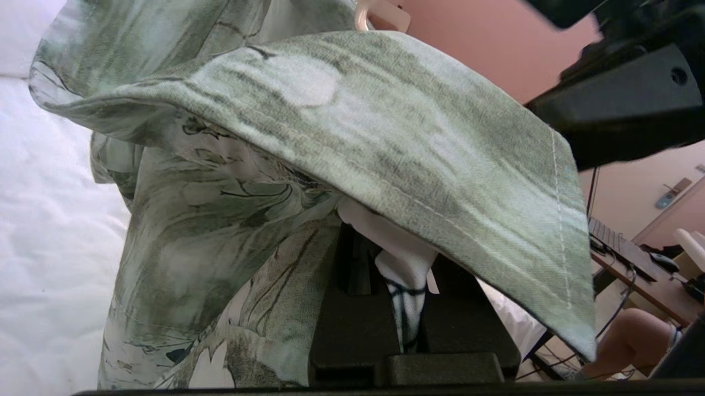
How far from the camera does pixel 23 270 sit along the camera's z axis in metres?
0.39

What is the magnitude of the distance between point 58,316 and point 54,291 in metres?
0.03

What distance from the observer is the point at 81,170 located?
1.906ft

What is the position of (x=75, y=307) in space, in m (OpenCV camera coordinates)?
(-0.296, 0.113, 0.380)

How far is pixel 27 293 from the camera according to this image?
1.203 ft

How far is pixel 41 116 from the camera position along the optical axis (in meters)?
0.64

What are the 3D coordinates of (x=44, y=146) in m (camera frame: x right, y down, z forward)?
(-0.511, -0.096, 0.588)

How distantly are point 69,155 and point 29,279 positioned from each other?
11.73 inches

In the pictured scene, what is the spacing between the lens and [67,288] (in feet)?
1.29

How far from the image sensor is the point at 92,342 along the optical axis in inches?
14.45

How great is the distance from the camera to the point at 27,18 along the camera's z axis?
2.154ft

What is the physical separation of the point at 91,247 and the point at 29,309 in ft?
0.36

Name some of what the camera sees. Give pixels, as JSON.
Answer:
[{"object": "shirt", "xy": [341, 138]}]

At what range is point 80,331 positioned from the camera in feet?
1.21
